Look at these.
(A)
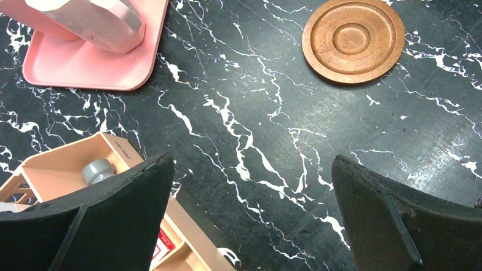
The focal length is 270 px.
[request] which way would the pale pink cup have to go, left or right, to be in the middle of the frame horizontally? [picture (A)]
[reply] Right.
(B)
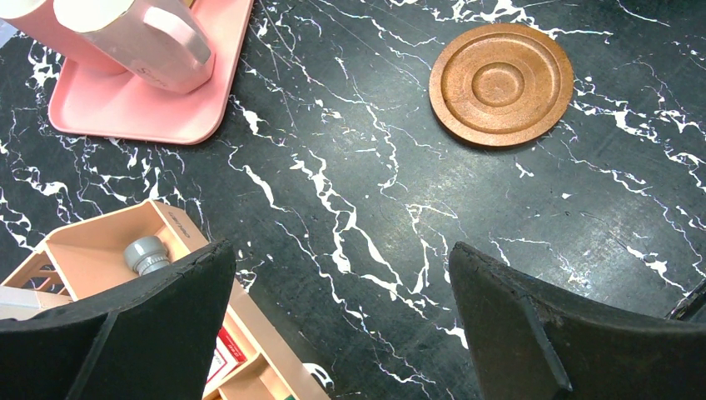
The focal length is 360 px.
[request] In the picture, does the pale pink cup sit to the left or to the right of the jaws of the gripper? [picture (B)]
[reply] Left.
